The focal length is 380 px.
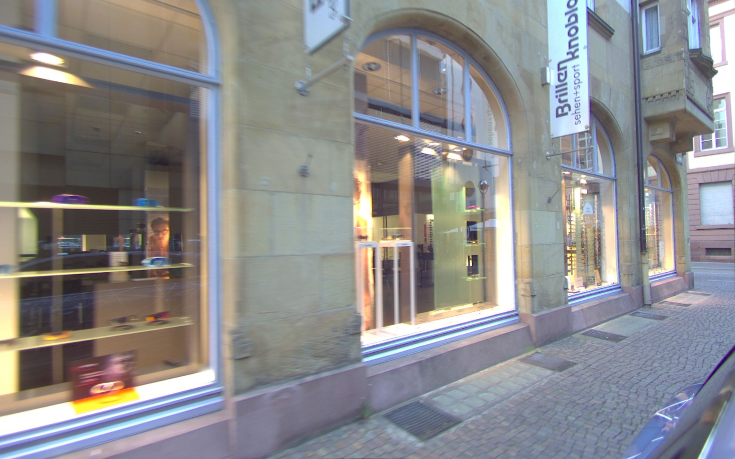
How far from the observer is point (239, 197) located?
8.46 feet

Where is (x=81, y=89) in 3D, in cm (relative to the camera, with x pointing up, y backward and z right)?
(86, -249, -185)

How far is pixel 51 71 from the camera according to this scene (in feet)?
7.66

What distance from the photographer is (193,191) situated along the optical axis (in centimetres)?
285

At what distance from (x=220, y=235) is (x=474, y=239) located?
3552 mm

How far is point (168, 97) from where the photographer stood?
2.73 meters

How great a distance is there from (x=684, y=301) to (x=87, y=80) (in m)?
10.6

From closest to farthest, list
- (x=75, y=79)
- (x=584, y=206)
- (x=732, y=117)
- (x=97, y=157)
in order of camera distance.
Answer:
(x=75, y=79) < (x=584, y=206) < (x=97, y=157) < (x=732, y=117)

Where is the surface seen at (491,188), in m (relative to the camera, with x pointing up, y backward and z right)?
(0.49, -5.30, 1.80)

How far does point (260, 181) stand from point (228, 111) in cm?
50

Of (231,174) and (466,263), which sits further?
(466,263)

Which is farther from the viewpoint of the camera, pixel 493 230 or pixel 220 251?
pixel 493 230

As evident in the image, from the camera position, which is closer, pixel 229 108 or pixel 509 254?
pixel 229 108

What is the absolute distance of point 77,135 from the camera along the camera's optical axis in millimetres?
7041

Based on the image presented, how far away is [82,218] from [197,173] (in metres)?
9.73

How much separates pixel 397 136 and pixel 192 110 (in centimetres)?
212

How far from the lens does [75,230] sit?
10144 millimetres

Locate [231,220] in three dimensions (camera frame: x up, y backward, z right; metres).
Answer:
(0.03, -2.59, -0.89)

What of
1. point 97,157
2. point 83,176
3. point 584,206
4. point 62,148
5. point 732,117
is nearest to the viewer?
point 584,206

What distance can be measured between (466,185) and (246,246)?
3656mm

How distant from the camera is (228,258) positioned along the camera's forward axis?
2.60m

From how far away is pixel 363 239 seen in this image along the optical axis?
3623mm

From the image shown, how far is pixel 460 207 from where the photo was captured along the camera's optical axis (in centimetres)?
527
